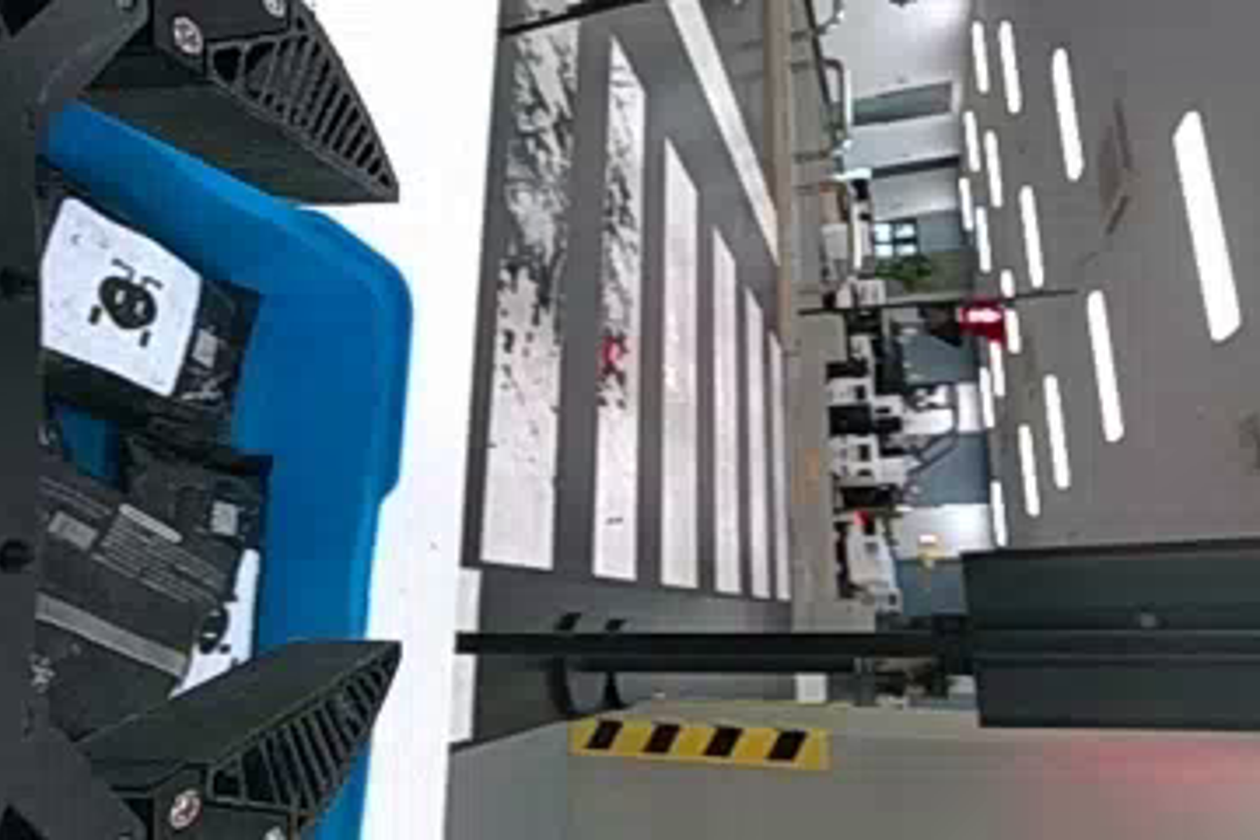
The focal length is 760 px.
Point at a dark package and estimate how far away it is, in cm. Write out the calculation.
Position in the image: (148, 323)
Endpoints: (108, 413), (151, 243)
Size in pixels = √((151 − 108)² + (413 − 243)²) = 175 px
Physical size ≈ 7.0 cm
Depth = focal length × physical size / size in pixels = 760 × 7.0 / 175 = 30.4 cm
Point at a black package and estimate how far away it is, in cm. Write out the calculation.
Position in the image: (204, 488)
Endpoints: (187, 528), (200, 449)
Size in pixels = √((200 − 187)² + (528 − 449)²) = 80 px
Physical size ≈ 3.6 cm
Depth = focal length × physical size / size in pixels = 760 × 3.6 / 80 = 34.2 cm
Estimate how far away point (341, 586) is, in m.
0.367
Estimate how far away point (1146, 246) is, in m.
4.410
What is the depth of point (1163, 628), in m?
1.400
